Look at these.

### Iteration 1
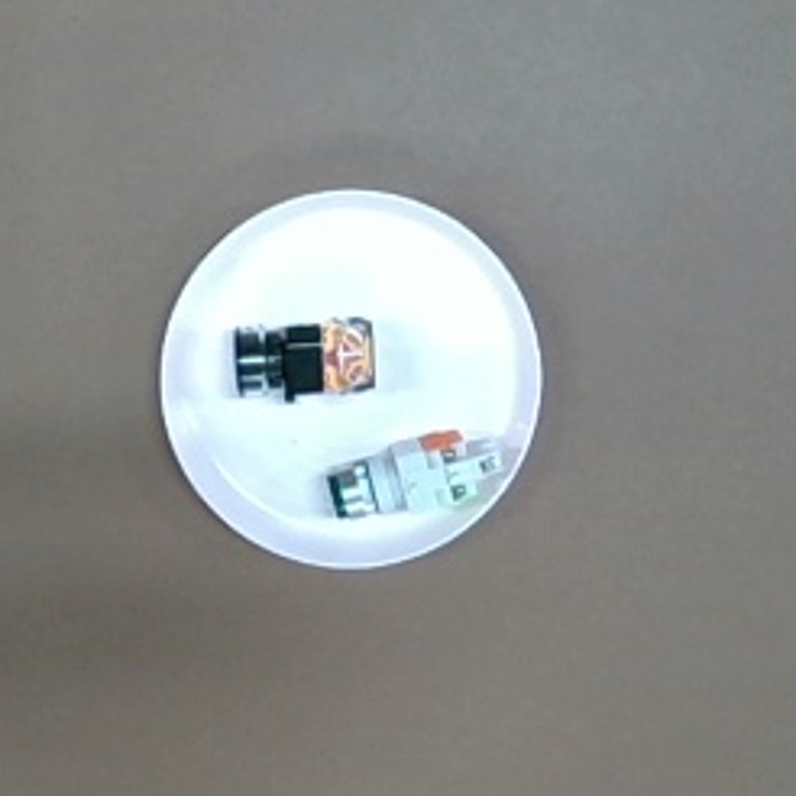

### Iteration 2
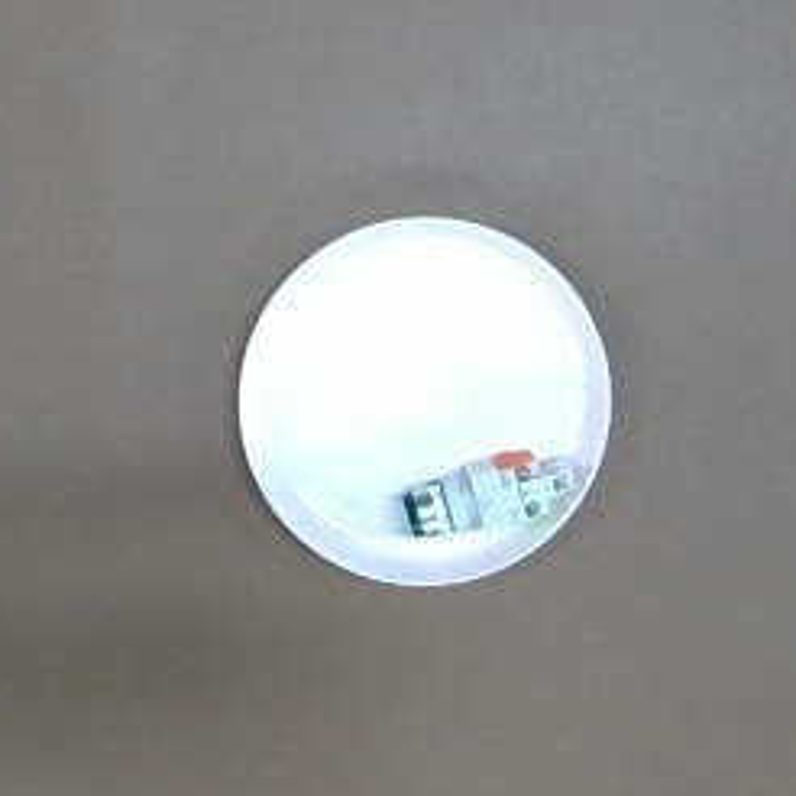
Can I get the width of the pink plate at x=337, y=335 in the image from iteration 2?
0.188 m.
